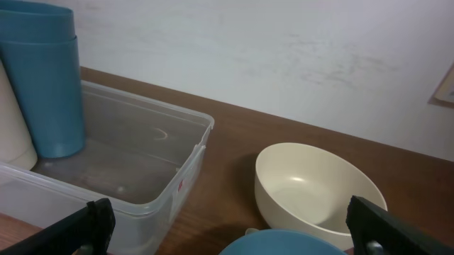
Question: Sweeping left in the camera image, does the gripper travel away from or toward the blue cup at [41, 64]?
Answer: toward

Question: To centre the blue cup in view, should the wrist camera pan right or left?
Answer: left

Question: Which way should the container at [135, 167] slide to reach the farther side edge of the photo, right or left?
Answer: right

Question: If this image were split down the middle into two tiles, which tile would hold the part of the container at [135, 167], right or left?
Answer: left

